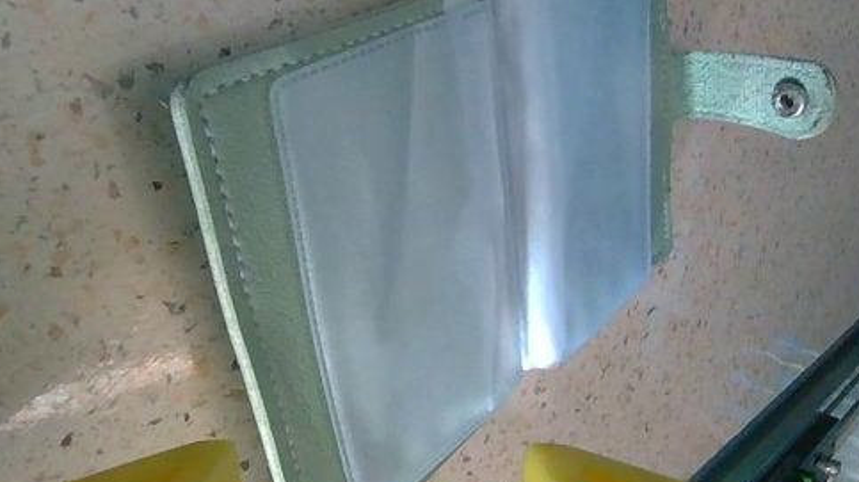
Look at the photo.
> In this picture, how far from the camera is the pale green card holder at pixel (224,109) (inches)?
4.1 in
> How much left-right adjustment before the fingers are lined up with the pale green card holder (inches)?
0.9 in left
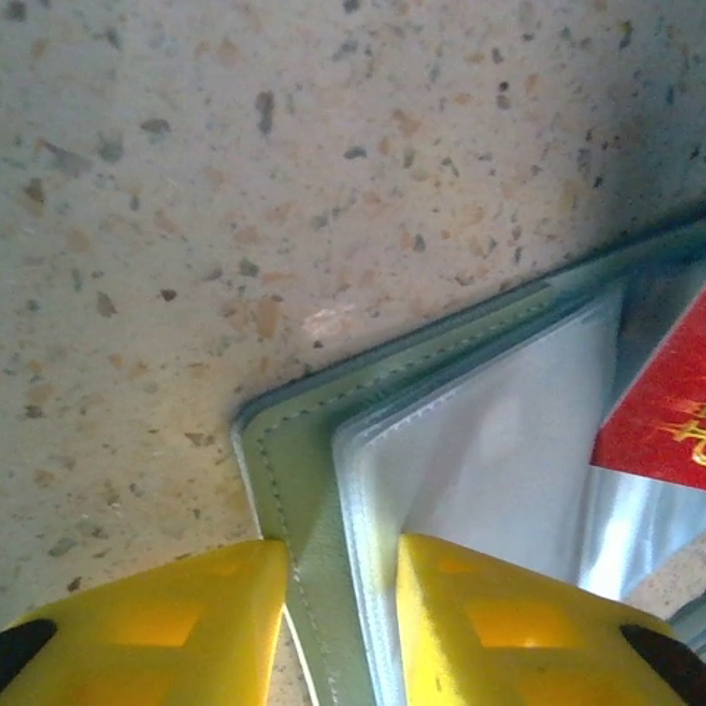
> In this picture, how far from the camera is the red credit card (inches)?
3.7 in
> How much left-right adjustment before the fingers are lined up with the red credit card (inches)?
2.4 in right
